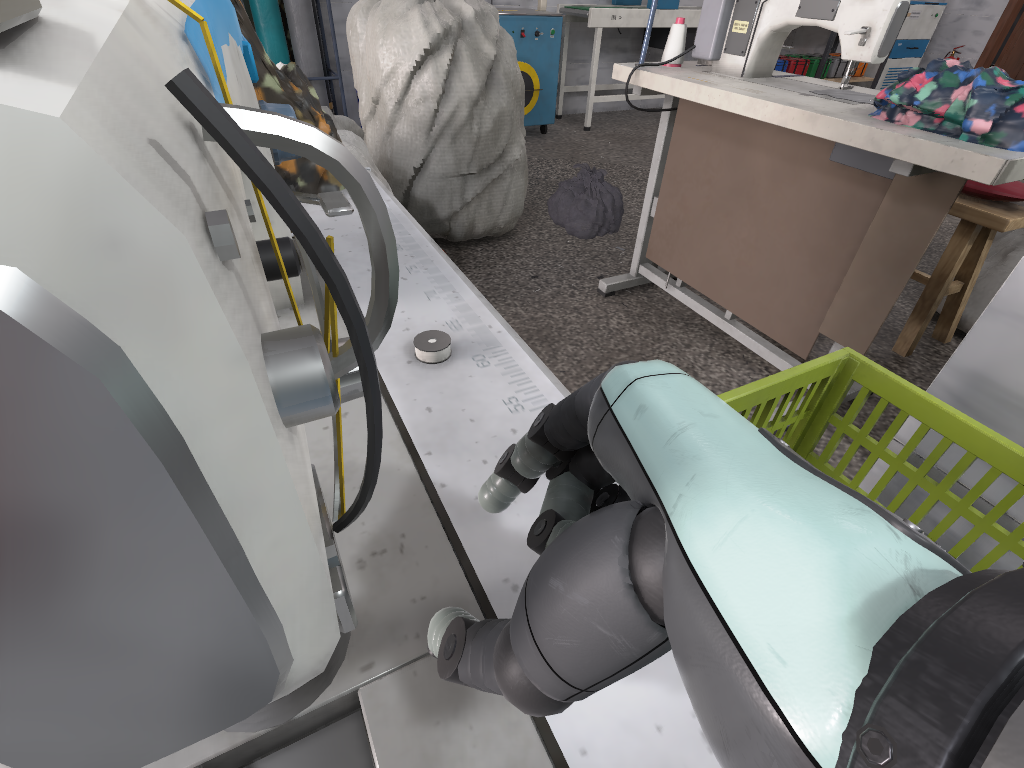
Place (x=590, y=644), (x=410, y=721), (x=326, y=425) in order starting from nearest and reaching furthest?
(x=590, y=644) → (x=410, y=721) → (x=326, y=425)

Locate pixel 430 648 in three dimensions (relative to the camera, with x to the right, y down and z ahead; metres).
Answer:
(-0.026, 0.085, 0.163)

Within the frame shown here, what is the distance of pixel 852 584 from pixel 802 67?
20.183 feet

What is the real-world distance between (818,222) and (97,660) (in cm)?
152.9

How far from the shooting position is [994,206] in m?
1.50

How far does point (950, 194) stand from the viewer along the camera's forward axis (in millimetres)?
1011

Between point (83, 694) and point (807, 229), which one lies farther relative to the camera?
point (807, 229)

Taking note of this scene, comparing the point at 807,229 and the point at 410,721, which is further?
the point at 807,229

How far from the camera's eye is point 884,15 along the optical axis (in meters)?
1.11

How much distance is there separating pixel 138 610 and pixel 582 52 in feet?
16.67

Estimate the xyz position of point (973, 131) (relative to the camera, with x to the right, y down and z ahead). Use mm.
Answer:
(830, -454, 911)

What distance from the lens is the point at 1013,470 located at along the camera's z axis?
47.9 centimetres

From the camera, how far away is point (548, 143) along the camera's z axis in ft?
12.21

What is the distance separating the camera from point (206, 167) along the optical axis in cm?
8.4

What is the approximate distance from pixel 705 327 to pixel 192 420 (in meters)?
1.92

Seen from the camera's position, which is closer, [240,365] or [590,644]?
[240,365]

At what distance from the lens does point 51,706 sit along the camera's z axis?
7.7 cm

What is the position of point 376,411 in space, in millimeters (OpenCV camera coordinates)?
(-25, 5, 93)

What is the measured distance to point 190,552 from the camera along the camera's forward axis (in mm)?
72

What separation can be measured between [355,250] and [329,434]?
9.78 inches

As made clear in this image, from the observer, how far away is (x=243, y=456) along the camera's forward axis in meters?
0.07

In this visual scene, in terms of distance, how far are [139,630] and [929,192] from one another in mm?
1397

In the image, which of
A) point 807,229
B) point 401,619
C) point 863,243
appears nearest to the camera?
point 401,619
